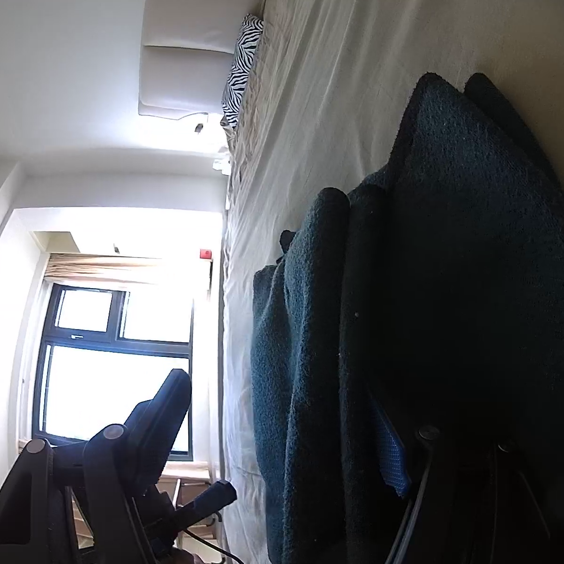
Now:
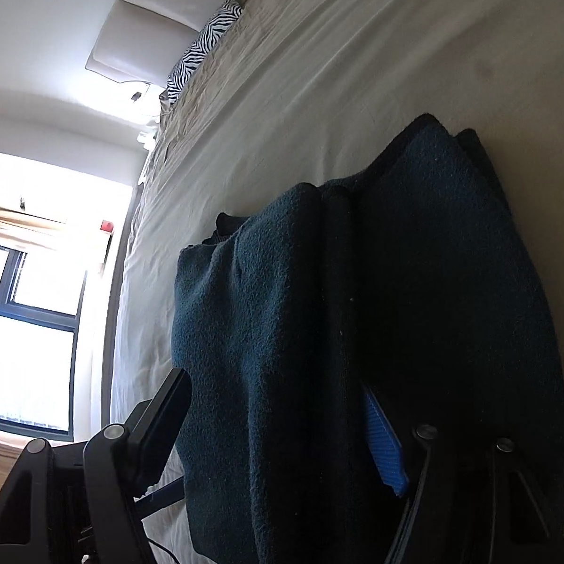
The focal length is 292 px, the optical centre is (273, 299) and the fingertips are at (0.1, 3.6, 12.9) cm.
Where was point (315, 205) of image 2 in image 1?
[339, 211]
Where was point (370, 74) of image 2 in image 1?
[375, 49]
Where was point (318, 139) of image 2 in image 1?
[352, 134]
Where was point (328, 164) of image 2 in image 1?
[364, 158]
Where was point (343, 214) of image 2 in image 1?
[363, 216]
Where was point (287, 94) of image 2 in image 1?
[318, 96]
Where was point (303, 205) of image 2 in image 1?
[324, 215]
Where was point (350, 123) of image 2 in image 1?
[372, 109]
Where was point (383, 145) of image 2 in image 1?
[398, 123]
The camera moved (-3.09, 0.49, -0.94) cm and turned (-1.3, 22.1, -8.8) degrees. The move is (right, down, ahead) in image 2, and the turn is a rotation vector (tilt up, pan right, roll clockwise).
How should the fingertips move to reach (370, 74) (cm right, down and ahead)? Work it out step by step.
Same point in image 1: (375, 49)
Lens distortion: too large to triangulate
Depth ≈ 15.3 cm
Right of the camera ≈ 6.9 cm
Down from the camera ≈ -16.0 cm
Offset = (right, down, depth) − fingertips = (6.9, -16.0, 15.3) − (0.1, 3.6, 12.9) = (6.8, -19.6, 2.4) cm
Between the fingers? no
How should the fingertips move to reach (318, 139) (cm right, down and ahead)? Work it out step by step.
Same point in image 1: (352, 134)
Lens distortion: too large to triangulate
Depth ≈ 18.7 cm
Right of the camera ≈ 3.3 cm
Down from the camera ≈ -11.6 cm
Offset = (right, down, depth) − fingertips = (3.3, -11.6, 18.7) − (0.1, 3.6, 12.9) = (3.2, -15.2, 5.8) cm
Between the fingers? no
